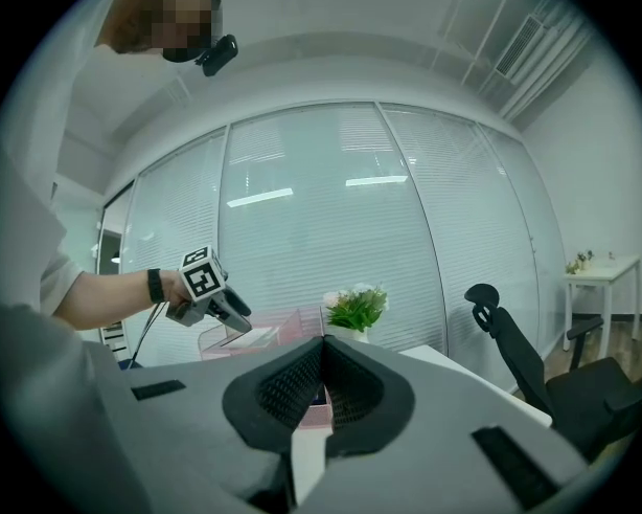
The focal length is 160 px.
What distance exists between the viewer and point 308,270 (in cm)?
69.2

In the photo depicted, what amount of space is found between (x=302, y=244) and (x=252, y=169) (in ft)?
1.800

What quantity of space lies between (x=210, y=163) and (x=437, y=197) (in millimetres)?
1412

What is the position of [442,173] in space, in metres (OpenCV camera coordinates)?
(0.745, -0.511, 0.746)

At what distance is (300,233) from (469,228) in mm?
950

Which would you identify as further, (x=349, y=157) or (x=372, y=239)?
(x=349, y=157)

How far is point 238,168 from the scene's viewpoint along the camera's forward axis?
802 millimetres

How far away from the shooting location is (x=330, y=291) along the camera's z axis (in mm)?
674

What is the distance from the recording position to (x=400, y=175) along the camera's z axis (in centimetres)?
74.7

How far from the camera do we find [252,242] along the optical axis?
726mm

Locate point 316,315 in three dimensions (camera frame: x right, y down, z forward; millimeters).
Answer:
(-20, 244, 638)

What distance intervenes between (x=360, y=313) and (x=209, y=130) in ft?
5.232

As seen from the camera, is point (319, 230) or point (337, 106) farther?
point (337, 106)

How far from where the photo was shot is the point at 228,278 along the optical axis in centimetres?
70.7

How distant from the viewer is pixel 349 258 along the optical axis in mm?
692

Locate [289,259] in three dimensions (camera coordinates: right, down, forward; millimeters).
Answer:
(-144, 10, 704)

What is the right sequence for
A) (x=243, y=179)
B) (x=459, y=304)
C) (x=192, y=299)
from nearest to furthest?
(x=192, y=299), (x=459, y=304), (x=243, y=179)

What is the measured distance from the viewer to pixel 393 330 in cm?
63.6

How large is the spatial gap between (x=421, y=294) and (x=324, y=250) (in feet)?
1.646

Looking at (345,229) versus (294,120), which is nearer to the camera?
(345,229)

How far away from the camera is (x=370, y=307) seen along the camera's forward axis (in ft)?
1.666

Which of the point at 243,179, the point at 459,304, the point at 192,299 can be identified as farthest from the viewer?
the point at 243,179

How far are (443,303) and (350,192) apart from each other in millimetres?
722
